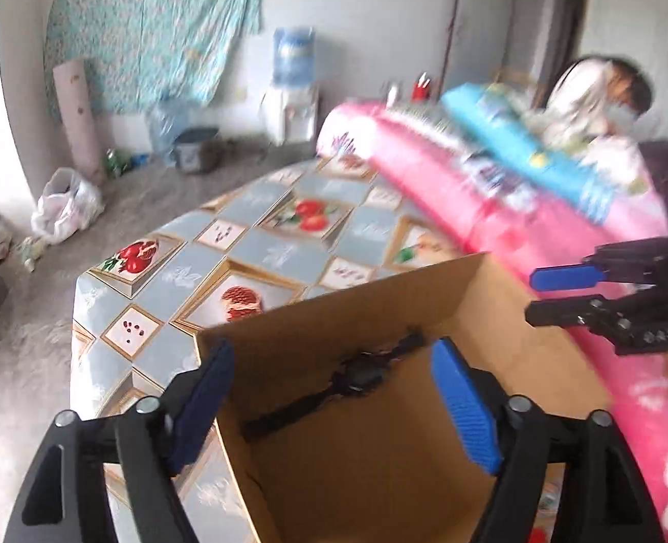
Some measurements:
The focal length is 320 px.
Depth reading at the spot at pixel [182, 172], in centimeters? Answer in JSON.
=> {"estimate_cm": 155}
Which of the spot at pixel [491, 410] or the spot at pixel [131, 133] is the shorter distance from the camera? Answer in JSON.
=> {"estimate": "spot at pixel [491, 410]"}
Is it the spot at pixel [429, 303] or the spot at pixel [226, 238] that's farther from the camera? Answer in JSON.
=> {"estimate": "spot at pixel [226, 238]"}
Depth reading at the spot at pixel [183, 176], in centimeters? Answer in JSON.
=> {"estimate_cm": 153}
Estimate how far from the lens the spot at pixel [231, 168] is. (Unit: centimeters) Answer in JSON.
=> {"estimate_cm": 163}
